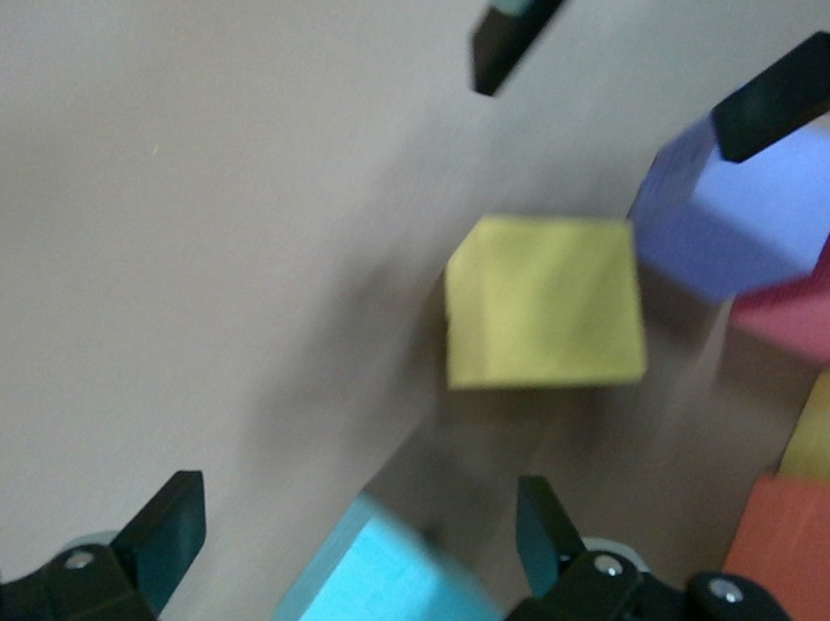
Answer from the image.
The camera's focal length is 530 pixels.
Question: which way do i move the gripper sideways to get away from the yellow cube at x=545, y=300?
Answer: left

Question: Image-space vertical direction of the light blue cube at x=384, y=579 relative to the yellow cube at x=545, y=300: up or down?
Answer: down

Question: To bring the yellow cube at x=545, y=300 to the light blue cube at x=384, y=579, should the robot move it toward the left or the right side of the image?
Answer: left

